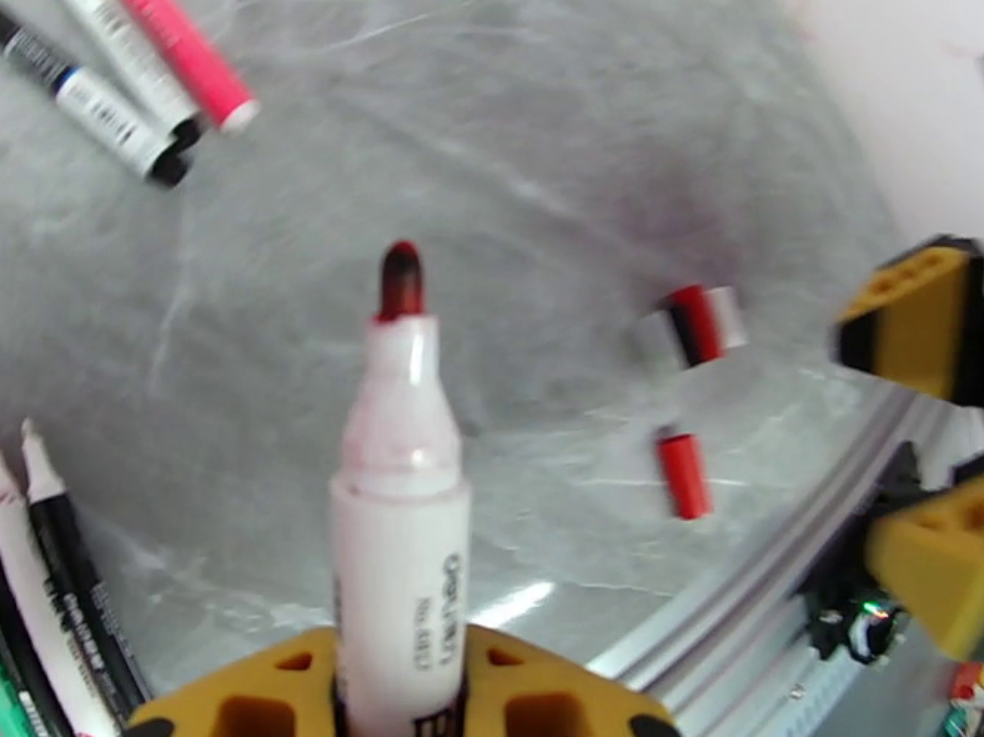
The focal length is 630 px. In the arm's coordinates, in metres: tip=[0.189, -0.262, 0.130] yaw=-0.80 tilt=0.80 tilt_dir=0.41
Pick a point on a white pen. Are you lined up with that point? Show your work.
White pen: at (71, 680)
Where the gripper would land, going straight down: (288, 570)
Gap right in the picture ≈ -0.077 m
Gap up in the picture ≈ -0.042 m
Picture right, in the arm's axes = (cos(yaw), sin(yaw)) = (cos(-0.80), sin(-0.80)) = (0.697, -0.717)
Picture up, in the arm's axes = (-sin(yaw), cos(yaw)) = (0.717, 0.697)
Move = gap right · picture right + gap up · picture up = -0.077 · (0.697, -0.717) + (-0.042) · (0.717, 0.697) = (-0.084, 0.026) m
New position = tip + move = (0.189, -0.262) + (-0.084, 0.026) = (0.105, -0.236) m
Distance to move = √((-0.084)² + 0.026²) = 0.088 m
Lined up (within 0.02 m)? 0.088 ≥ 0.02, so no
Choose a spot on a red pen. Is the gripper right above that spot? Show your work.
Red pen: at (206, 77)
Where the gripper would land, going straight down: (288, 570)
Gap right in the picture ≈ -0.046 m
Gap up in the picture ≈ 0.180 m
Picture right, in the arm's axes = (cos(yaw), sin(yaw)) = (cos(-0.80), sin(-0.80)) = (0.697, -0.717)
Picture up, in the arm's axes = (-sin(yaw), cos(yaw)) = (0.717, 0.697)
Move = gap right · picture right + gap up · picture up = -0.046 · (0.697, -0.717) + 0.180 · (0.717, 0.697) = (0.097, 0.158) m
New position = tip + move = (0.189, -0.262) + (0.097, 0.158) = (0.286, -0.104) m
Distance to move = √(0.097² + 0.158²) = 0.185 m
Lined up (within 0.02 m)? 0.185 ≥ 0.02, so no
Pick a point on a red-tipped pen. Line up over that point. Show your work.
Red-tipped pen: at (400, 264)
Where the gripper would land, going straight down: (288, 570)
Gap right in the picture ≈ -0.017 m (as if seen from straight overhead; perspective puts the point's pixel right of the landing spot)
Gap up in the picture ≈ 0.047 m
Picture right, in the arm's axes = (cos(yaw), sin(yaw)) = (cos(-0.80), sin(-0.80)) = (0.697, -0.717)
Picture up, in the arm's axes = (-sin(yaw), cos(yaw)) = (0.717, 0.697)
Move = gap right · picture right + gap up · picture up = -0.017 · (0.697, -0.717) + 0.047 · (0.717, 0.697) = (0.022, 0.045) m
New position = tip + move = (0.189, -0.262) + (0.022, 0.045) = (0.211, -0.217) m
Distance to move = √(0.022² + 0.045²) = 0.050 m
Lined up already (within 0.02 m)? 0.050 ≥ 0.02, so no
